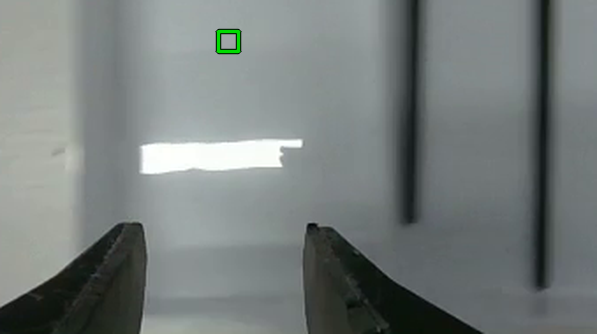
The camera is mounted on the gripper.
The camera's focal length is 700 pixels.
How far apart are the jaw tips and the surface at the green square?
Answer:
11.4 centimeters
